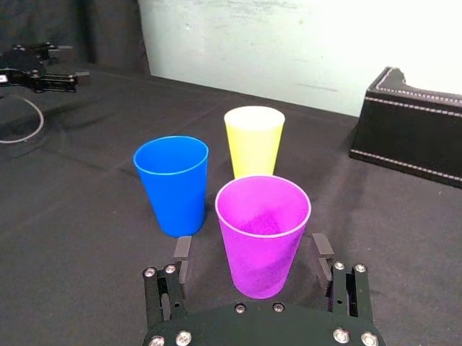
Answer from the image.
The estimate for the length of the blue cup at pixel (174, 184) is 9 cm.
The blue cup at pixel (174, 184) and the yellow-green cup at pixel (254, 140) differ in depth, and the closer of them is the blue cup.
The distance between the camera and the black tissue box comes out to 33 cm.
